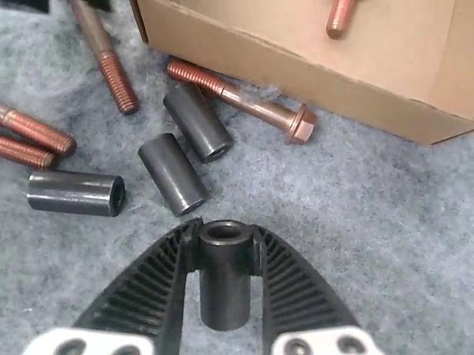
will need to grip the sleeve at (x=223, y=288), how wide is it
1.8 cm

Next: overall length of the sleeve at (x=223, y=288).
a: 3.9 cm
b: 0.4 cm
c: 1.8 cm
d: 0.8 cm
a

